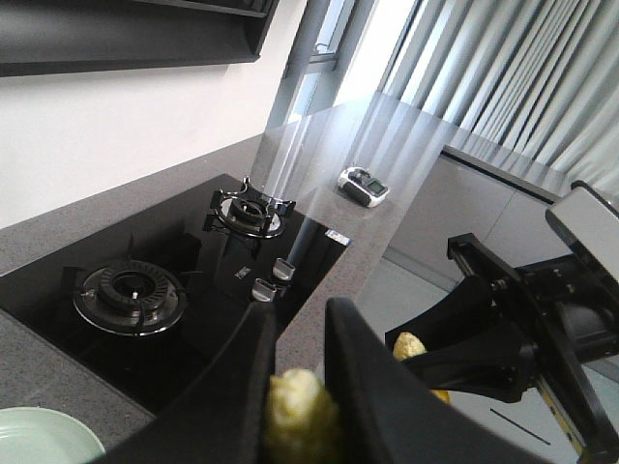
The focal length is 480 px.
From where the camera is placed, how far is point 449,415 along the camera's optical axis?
0.224ft

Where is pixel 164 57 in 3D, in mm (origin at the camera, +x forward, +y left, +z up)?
(889, 249, 285)

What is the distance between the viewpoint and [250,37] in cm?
118.1

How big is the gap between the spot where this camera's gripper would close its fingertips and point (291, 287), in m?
0.830

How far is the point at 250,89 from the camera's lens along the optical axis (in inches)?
56.79

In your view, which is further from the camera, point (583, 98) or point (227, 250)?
point (583, 98)

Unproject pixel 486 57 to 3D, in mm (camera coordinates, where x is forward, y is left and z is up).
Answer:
(3186, -1253, 1020)

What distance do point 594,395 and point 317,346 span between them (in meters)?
0.615

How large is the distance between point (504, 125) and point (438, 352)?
130.56 inches

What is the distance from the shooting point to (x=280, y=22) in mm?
1413

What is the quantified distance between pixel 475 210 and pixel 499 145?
2.583 ft

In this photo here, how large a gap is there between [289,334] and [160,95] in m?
0.583

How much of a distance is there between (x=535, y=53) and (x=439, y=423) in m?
3.455

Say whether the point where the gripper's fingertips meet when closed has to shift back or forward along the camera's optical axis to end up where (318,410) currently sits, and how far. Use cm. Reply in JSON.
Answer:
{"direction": "back", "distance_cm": 2.7}

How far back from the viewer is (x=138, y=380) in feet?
2.141

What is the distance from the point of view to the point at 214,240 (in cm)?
99.0

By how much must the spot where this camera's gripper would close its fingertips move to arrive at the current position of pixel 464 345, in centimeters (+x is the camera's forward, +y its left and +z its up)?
(15.2, -9.5, -4.7)

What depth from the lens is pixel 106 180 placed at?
3.286ft

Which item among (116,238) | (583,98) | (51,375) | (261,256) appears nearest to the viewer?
(51,375)

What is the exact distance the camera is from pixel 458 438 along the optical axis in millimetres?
62

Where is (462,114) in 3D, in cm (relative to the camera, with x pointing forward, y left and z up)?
(337.6, -116.0, 68.0)

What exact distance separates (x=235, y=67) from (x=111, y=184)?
0.482m

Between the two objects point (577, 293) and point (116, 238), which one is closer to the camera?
point (577, 293)

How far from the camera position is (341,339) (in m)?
0.092

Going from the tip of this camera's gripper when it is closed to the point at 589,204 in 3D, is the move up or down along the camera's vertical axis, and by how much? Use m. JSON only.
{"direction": "up", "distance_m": 0.033}

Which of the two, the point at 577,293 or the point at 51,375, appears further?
the point at 51,375

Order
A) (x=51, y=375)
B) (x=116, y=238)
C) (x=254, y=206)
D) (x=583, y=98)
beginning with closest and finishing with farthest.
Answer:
1. (x=51, y=375)
2. (x=116, y=238)
3. (x=254, y=206)
4. (x=583, y=98)
